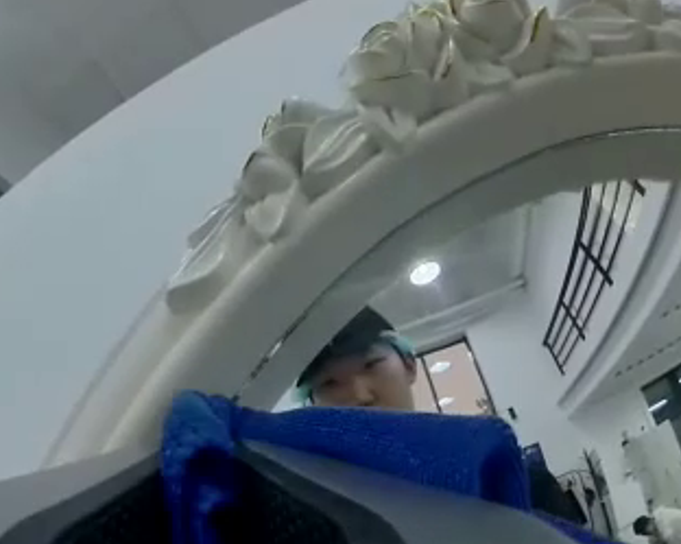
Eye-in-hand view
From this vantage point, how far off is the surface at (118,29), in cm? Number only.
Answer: 247.6
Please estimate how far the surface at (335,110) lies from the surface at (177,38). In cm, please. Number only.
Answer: 401.5
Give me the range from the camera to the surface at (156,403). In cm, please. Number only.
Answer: 9.6
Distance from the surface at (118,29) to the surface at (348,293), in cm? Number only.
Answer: 410.4
